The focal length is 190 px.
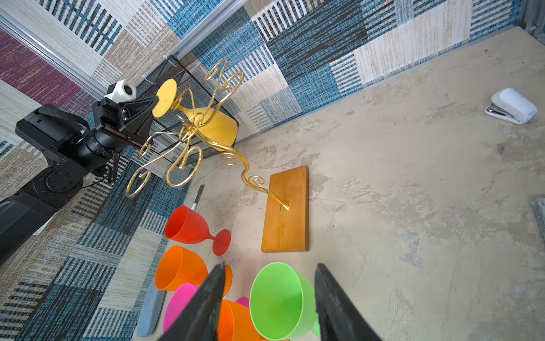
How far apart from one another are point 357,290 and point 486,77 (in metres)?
0.502

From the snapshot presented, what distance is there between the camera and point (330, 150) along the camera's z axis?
1.783 ft

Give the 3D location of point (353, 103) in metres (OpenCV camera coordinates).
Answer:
(0.259, -0.189, 0.591)

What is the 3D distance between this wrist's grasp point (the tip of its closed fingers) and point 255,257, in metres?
0.443

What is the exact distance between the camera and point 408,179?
39.4 cm

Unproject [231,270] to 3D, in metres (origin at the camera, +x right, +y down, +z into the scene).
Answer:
(-0.104, 0.260, 0.524)

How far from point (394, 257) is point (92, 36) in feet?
3.186

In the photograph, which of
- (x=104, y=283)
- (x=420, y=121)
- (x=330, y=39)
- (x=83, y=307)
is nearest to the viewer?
(x=420, y=121)

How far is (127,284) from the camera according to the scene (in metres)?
0.693

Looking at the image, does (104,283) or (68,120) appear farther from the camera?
(104,283)

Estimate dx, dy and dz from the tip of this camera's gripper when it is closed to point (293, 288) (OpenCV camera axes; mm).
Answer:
(42, 137, 226)

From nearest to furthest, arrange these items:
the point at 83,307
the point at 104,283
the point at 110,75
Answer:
the point at 83,307 < the point at 104,283 < the point at 110,75

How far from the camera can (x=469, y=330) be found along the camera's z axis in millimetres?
257

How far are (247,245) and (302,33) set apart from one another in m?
0.576

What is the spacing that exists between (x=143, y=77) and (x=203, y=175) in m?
0.414

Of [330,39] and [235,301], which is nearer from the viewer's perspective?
[235,301]

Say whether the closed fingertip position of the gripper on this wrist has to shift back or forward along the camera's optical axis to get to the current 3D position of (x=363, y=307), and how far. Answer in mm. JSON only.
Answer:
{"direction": "forward", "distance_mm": 236}

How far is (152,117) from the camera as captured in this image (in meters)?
0.383

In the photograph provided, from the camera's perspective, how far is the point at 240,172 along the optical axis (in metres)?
0.733

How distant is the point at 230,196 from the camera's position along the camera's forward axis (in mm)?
693

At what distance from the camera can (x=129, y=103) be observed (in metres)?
0.376

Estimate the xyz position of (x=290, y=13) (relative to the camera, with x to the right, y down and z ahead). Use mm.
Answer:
(55, -381, 503)

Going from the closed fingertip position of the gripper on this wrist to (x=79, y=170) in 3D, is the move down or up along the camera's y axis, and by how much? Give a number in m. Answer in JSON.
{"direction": "up", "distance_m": 0.047}

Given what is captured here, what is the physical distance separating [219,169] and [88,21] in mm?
580

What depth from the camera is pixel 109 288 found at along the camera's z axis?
2.129 feet

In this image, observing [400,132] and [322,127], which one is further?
[322,127]

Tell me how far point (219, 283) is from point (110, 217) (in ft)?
2.741
